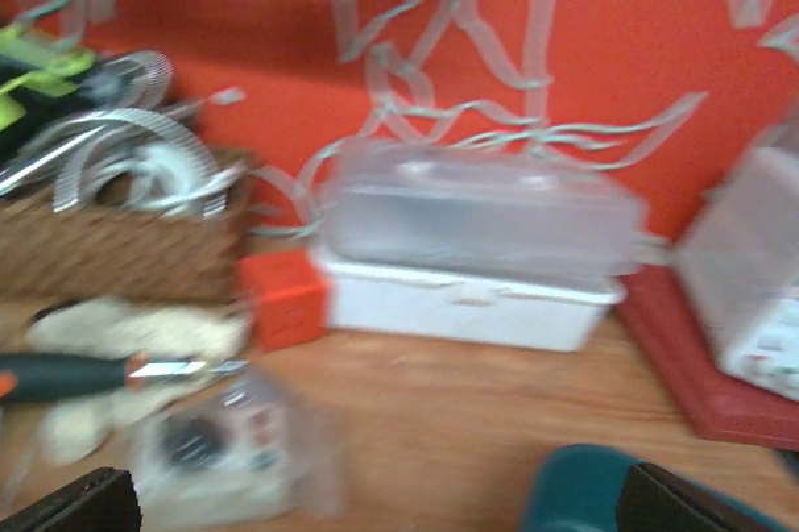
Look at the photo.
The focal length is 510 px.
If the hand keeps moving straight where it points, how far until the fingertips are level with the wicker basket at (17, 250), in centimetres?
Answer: Approx. 30 centimetres
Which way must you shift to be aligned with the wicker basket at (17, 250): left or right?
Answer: Left
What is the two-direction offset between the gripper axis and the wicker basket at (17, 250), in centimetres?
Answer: Left: 28 centimetres, then down: 6 centimetres
